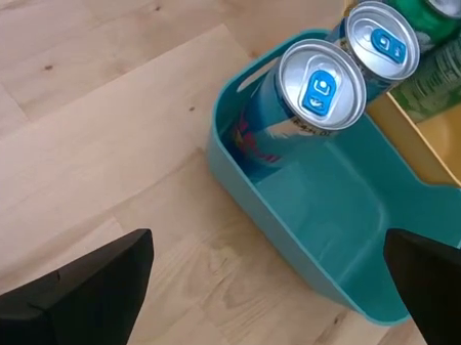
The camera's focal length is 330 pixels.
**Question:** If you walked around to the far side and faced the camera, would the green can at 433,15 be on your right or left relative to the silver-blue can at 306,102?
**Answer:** left

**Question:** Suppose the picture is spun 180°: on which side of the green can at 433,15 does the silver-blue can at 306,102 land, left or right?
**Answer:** right

